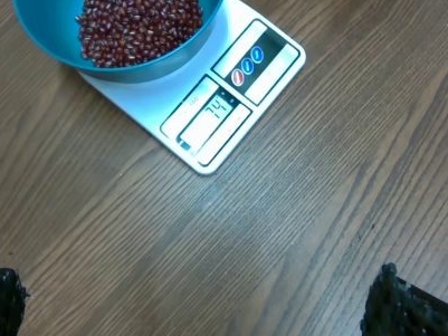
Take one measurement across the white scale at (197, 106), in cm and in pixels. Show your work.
Real size ~ 15.0 cm
Opposite edges: (145, 128), (246, 6)
Size in the image = sqrt((246 - 145)**2 + (128 - 6)**2) = 158 px
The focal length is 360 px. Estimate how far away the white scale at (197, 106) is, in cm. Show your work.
Depth = focal length * real size / size in the image = 360 * 15.0 / 158 = 34.2 cm
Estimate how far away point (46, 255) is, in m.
0.332
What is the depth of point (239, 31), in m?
0.338
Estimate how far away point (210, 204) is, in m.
0.330
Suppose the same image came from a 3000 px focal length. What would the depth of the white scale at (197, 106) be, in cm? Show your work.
Depth = focal length * real size / size in the image = 3000 * 15.0 / 158 = 284.8 cm
